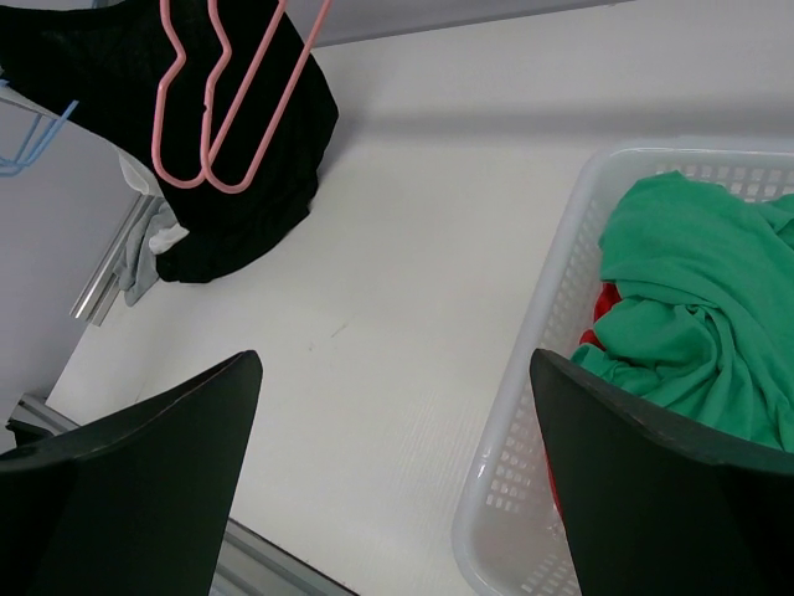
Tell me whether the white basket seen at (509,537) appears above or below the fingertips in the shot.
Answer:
The white basket seen at (509,537) appears below the fingertips in the shot.
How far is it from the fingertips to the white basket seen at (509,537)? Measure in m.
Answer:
Estimated at 0.261 meters.
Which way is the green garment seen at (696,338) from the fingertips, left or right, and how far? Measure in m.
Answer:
About 0.167 meters to the right, I think.
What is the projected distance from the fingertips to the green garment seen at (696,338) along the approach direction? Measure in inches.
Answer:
The green garment seen at (696,338) is 2.9 inches ahead.
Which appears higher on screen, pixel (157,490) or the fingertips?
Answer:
In the shot, the fingertips appear higher than pixel (157,490).
